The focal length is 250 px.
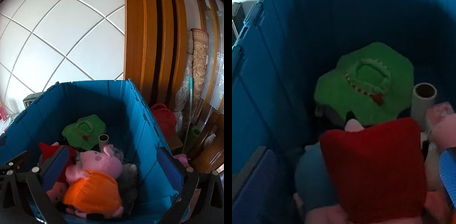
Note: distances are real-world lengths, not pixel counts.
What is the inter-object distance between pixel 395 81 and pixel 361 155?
29.9 centimetres

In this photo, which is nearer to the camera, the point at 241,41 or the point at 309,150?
the point at 241,41

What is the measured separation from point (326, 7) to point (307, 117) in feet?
0.814

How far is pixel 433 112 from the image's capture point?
0.432 m

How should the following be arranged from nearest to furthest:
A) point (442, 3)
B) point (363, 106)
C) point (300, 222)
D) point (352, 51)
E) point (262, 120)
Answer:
point (262, 120), point (300, 222), point (363, 106), point (442, 3), point (352, 51)

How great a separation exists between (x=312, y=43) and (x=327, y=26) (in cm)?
5.4

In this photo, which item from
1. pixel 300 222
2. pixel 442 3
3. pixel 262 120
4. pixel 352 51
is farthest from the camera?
pixel 352 51

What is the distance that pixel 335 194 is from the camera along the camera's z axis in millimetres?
266

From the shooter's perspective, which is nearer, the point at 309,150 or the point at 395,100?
the point at 309,150

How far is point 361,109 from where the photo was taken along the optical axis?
45.5 cm

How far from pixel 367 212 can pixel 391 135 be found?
0.262ft

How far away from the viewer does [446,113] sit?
42.4 cm

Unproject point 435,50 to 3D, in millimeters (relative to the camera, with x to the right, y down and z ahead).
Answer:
(236, -154, 588)

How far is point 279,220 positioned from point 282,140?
11.0cm

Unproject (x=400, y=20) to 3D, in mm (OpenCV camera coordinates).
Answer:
(132, -214, 544)

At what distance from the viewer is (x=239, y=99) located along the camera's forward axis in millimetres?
223

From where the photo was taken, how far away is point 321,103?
0.456m

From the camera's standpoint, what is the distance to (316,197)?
281 mm

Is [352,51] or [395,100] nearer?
[395,100]

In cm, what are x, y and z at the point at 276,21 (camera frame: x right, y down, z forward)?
(-11.1, -14.4, 37.1)

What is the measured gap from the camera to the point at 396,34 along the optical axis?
1.861 feet

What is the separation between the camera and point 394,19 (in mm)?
541

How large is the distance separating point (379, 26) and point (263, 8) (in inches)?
12.13
